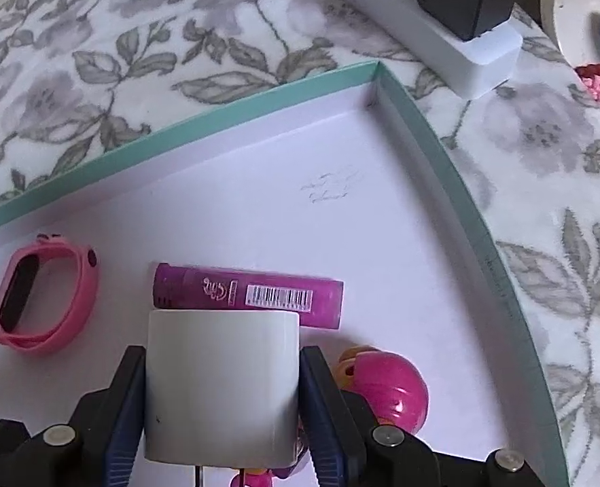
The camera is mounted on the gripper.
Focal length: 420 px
Q: How much greater is the camera distance to point (x=276, y=77) than to point (x=427, y=460)? Reply in plain English.
A: Along the optical axis, point (x=276, y=77) is offset behind point (x=427, y=460) by 153 millimeters.
Q: Is the purple tube seen at (x=248, y=295) less than 100 millimeters away from where the picture was taken? True or false?
A: false
Q: Need depth of point (x=363, y=332) from the camera. Reply in plain English.
A: The camera depth at point (x=363, y=332) is 170 millimeters.
